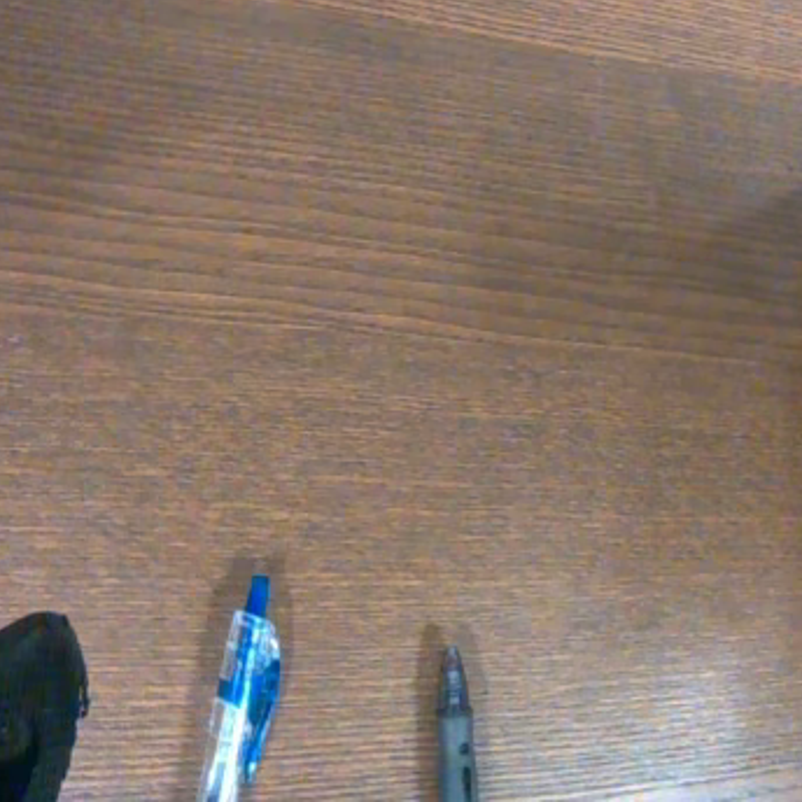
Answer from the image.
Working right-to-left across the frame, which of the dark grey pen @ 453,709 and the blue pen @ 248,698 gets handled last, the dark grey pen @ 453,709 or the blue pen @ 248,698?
the blue pen
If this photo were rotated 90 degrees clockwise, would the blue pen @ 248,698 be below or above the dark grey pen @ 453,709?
above
